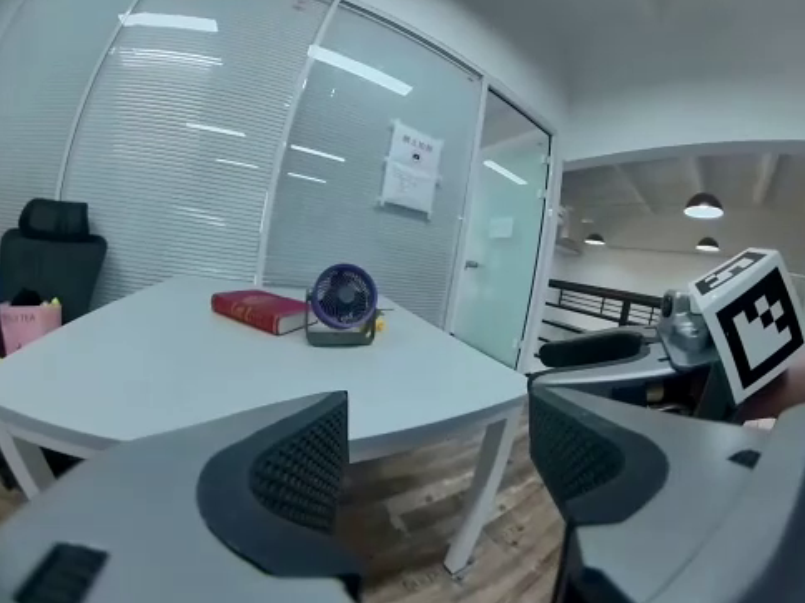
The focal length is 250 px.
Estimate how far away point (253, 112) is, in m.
0.890
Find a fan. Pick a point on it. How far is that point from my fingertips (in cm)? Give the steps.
Where the fingertips would meet: at (458, 389), depth ≈ 11.0 cm
Fan: at (341, 299), depth ≈ 55.9 cm
Ahead = object depth - fingertip depth = 55.9 - 11.0 = 44.9 cm
Right of the fingertips ≈ -23.8 cm
Down from the fingertips ≈ 0.6 cm
Straight-line distance = sqrt(ahead^2 + right^2 + down^2) = sqrt(44.9^2 + (-23.8)^2 + 0.6^2) = 50.8 cm
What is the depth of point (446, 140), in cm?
150.6
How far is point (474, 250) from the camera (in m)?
2.541
